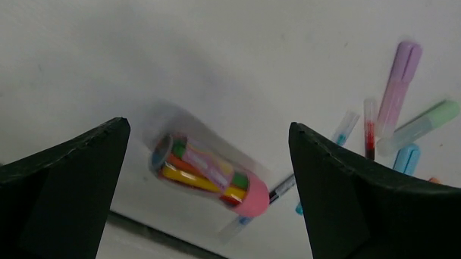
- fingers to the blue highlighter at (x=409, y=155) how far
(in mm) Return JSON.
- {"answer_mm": 361}
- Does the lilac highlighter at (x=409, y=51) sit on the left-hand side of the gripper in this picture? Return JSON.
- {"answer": false}
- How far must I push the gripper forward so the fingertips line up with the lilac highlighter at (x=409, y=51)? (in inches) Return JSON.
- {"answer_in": 6.6}
